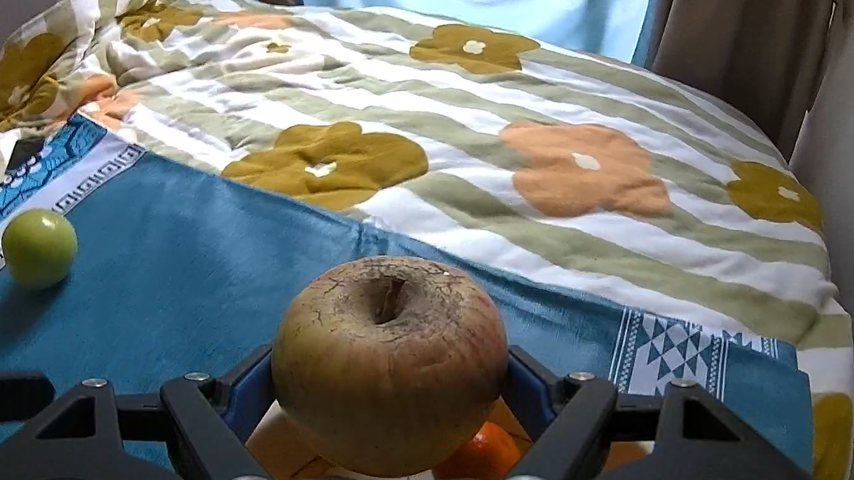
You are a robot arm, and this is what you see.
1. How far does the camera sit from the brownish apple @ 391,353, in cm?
10.5 cm
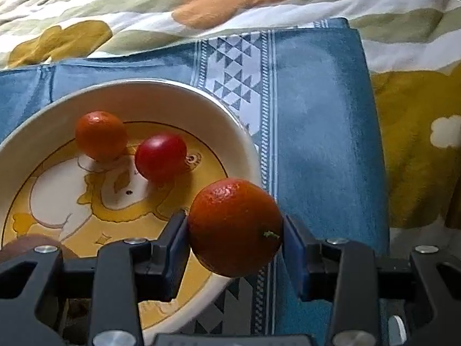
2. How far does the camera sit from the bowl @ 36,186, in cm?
27.9 cm
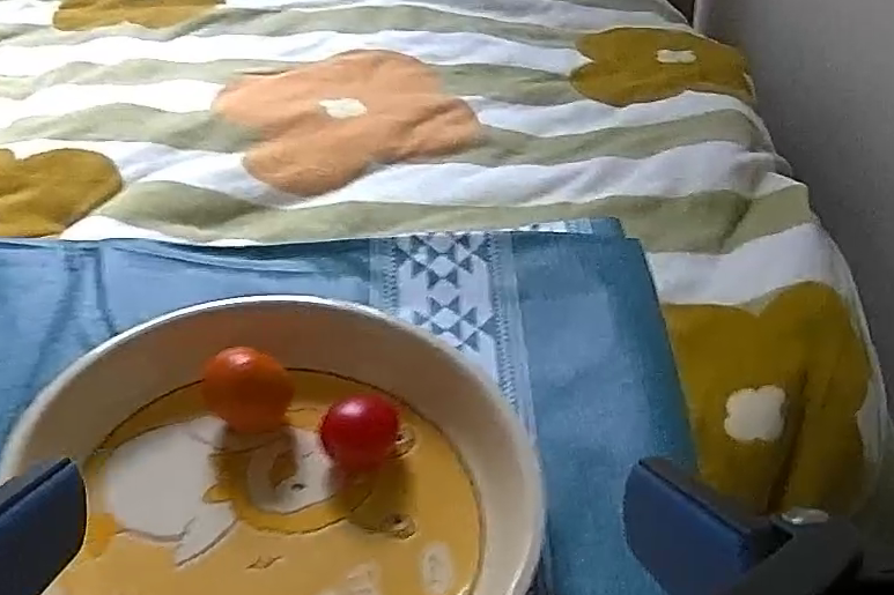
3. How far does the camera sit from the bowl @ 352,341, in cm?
37.6 cm
